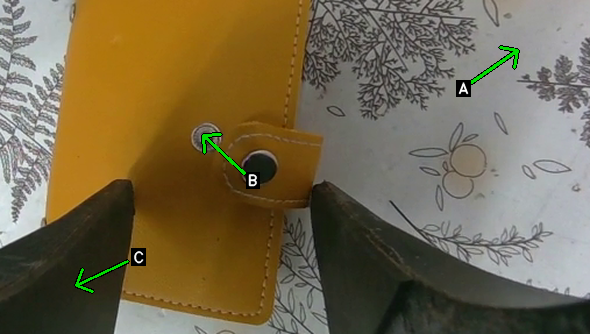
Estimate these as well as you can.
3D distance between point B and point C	67 millimetres.
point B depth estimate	148 millimetres.
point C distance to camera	91 millimetres.
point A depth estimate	153 millimetres.
